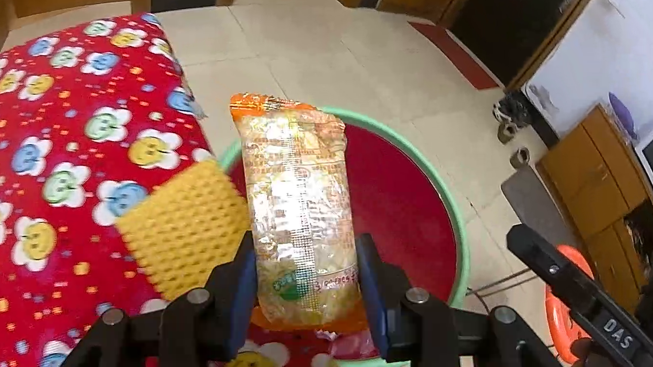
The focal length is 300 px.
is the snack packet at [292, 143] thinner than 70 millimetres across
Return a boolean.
true

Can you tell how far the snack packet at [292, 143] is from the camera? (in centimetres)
Maybe 10.9 centimetres.

